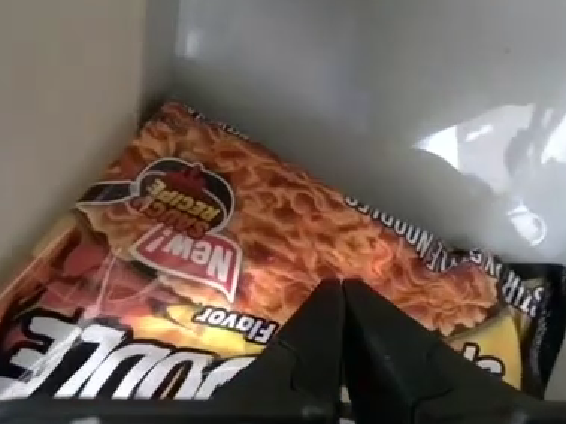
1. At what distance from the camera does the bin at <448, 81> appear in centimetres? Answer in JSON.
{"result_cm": 11.6}
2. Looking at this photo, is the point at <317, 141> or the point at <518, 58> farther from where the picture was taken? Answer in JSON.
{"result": "point at <317, 141>"}
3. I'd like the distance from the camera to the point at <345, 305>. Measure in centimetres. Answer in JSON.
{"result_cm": 9.1}
